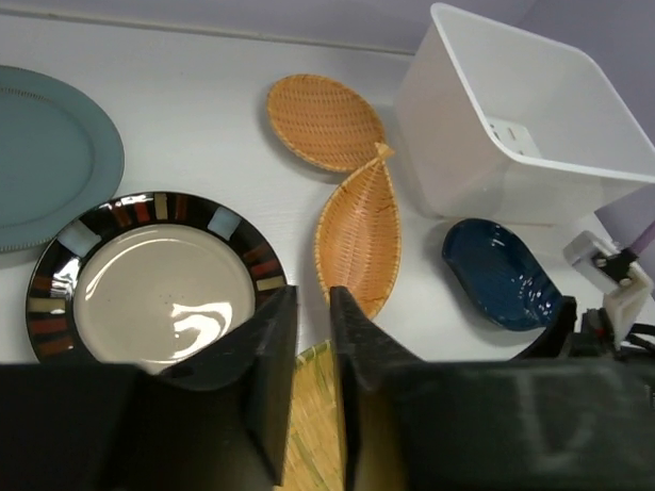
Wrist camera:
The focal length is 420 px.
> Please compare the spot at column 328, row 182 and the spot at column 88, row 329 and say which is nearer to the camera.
spot at column 88, row 329
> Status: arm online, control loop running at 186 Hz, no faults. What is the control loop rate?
The control loop is running at 186 Hz.
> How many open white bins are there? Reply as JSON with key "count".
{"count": 1}
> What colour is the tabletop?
The tabletop is white.
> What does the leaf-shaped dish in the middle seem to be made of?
It seems to be made of woven bamboo or wicker.
